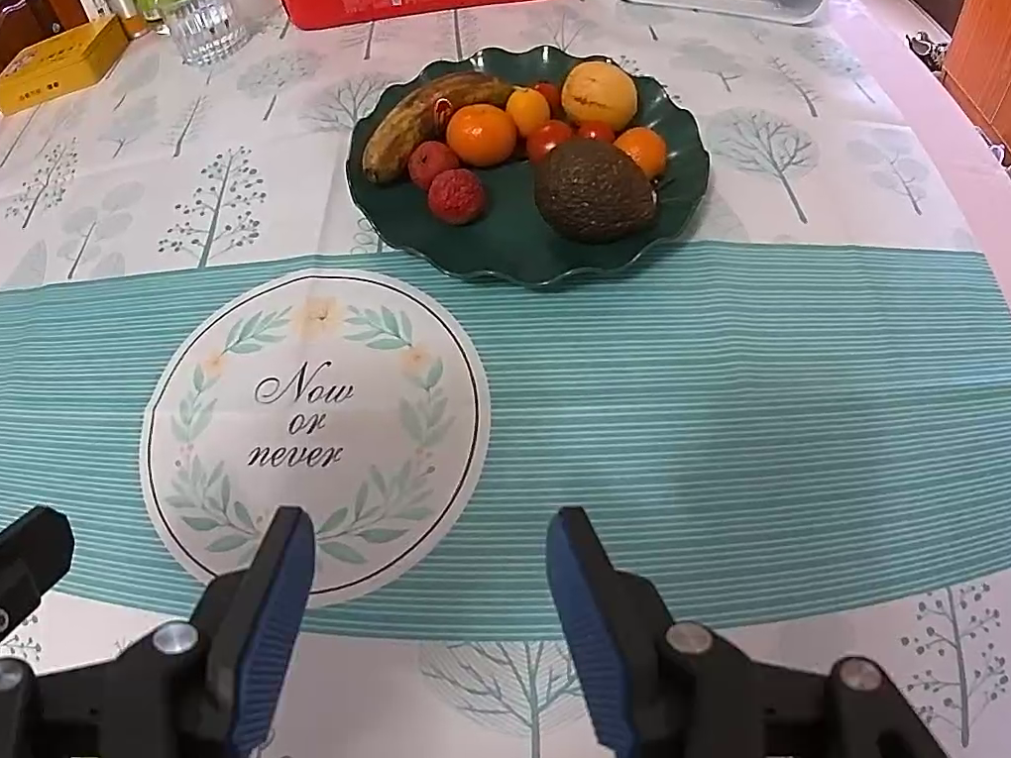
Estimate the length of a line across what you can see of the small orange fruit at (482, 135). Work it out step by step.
Physical size ≈ 4.6 cm
Endpoints: (448, 124), (515, 146)
Apparent size = √((515 - 448)² + (146 - 124)²) = 71 px
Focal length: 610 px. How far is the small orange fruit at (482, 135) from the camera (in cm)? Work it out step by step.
Depth = focal length × physical size / apparent size = 610 × 4.6 / 71 = 39.5 cm
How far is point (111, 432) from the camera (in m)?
0.339
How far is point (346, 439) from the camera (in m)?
0.316
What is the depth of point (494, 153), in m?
0.376
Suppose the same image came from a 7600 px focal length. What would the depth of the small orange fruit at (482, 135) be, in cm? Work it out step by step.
Depth = focal length × physical size / apparent size = 7600 × 4.6 / 71 = 492.4 cm
